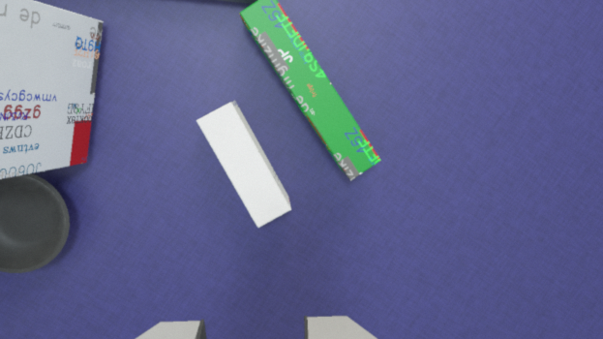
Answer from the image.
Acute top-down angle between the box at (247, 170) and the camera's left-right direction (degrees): 62
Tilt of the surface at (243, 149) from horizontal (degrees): 0
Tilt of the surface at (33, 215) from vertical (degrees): 90
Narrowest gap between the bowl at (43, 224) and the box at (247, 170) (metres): 0.119
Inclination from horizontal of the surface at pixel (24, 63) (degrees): 75
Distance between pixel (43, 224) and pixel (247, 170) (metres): 0.173
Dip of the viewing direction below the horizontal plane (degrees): 78
